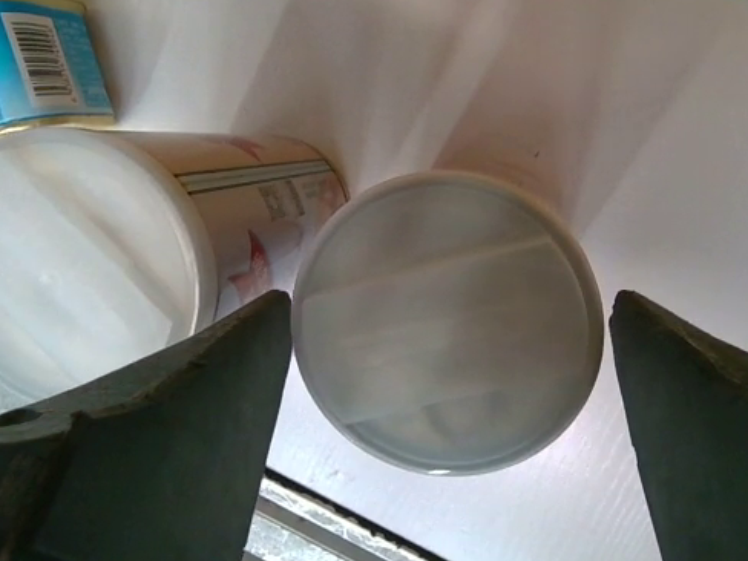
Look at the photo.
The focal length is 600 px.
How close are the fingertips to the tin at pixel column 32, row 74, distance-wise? About 0.173 meters.
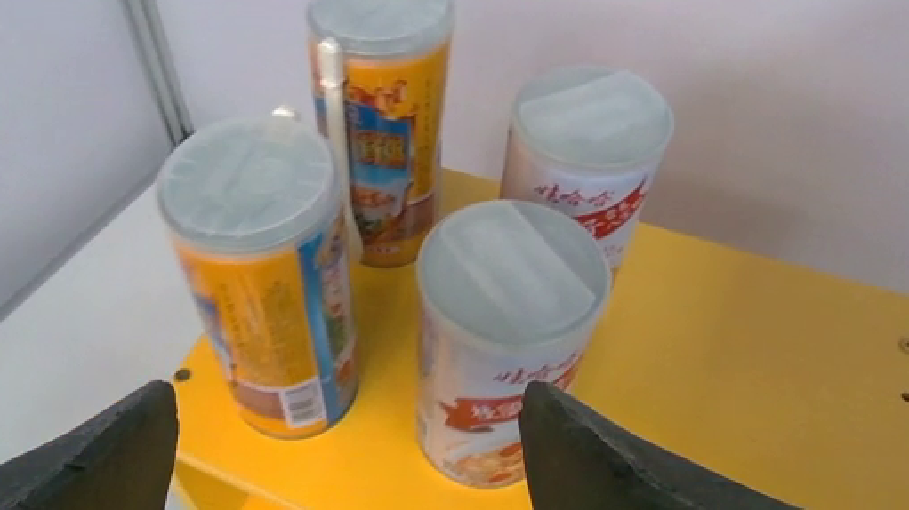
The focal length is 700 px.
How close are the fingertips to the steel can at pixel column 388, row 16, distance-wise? About 0.208 meters.
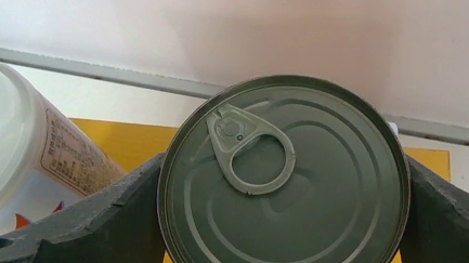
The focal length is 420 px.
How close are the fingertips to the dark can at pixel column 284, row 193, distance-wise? About 0.027 meters.
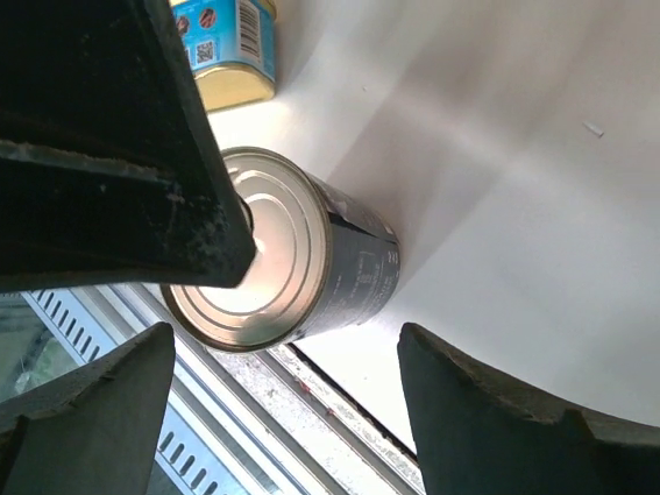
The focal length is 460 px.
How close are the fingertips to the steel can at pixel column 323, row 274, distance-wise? About 0.022 meters.
